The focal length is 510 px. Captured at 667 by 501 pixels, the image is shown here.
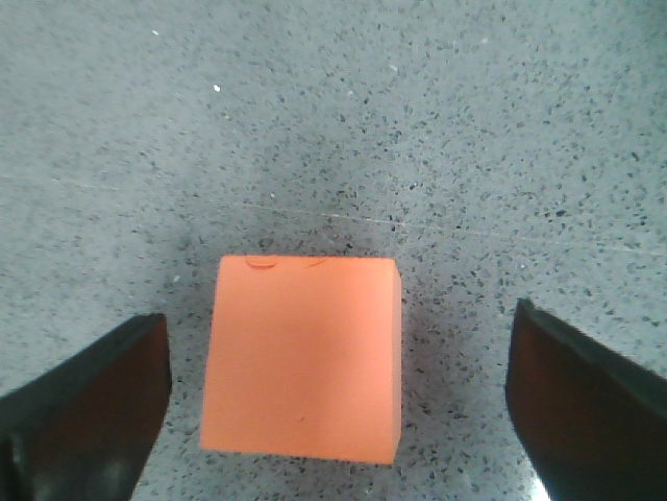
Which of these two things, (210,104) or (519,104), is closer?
(519,104)

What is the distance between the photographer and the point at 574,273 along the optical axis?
21.1cm

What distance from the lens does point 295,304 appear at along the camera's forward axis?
16.6 centimetres

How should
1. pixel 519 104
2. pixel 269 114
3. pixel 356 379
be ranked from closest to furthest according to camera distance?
1. pixel 356 379
2. pixel 519 104
3. pixel 269 114

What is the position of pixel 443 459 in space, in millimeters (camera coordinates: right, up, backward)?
(42, -90, -201)

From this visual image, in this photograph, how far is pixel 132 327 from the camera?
92mm

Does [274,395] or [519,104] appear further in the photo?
[519,104]

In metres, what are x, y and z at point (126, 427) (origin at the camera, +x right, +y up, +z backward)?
(-0.034, -0.033, -0.084)

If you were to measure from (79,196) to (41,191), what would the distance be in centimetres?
2.3

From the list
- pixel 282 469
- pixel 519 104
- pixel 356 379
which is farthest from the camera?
pixel 519 104

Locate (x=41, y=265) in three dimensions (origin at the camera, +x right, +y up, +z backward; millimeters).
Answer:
(-145, -19, -255)

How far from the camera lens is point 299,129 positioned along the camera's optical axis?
251 mm

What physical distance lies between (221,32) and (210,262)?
12.5 centimetres

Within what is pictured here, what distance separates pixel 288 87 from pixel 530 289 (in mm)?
150

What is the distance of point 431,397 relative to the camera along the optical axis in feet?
0.680

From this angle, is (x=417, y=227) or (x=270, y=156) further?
(x=270, y=156)

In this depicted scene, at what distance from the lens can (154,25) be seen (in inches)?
11.19

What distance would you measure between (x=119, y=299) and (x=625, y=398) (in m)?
0.223

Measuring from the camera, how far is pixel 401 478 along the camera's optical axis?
0.201m

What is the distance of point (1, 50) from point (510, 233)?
29.9cm

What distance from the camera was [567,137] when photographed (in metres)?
0.227

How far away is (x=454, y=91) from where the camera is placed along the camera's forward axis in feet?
0.794

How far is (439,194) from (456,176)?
1.1 centimetres
